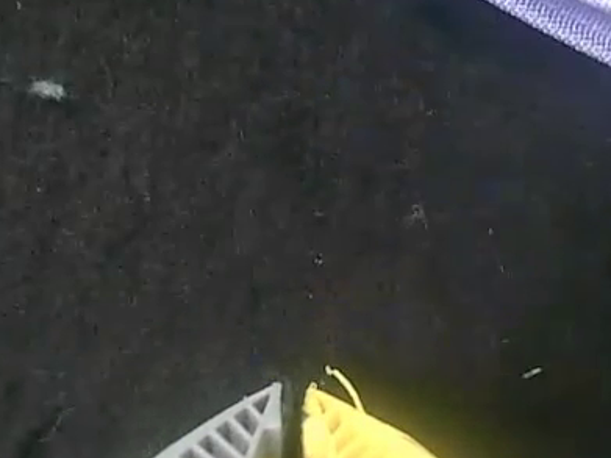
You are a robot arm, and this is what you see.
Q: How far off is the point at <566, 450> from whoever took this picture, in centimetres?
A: 14
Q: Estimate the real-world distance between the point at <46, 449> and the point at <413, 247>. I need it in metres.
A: 0.08
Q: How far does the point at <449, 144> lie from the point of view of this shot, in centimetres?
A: 16
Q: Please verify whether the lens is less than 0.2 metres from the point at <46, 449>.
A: Yep
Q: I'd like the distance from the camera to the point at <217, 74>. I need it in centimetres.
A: 17
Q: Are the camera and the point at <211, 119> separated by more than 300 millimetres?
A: Nope
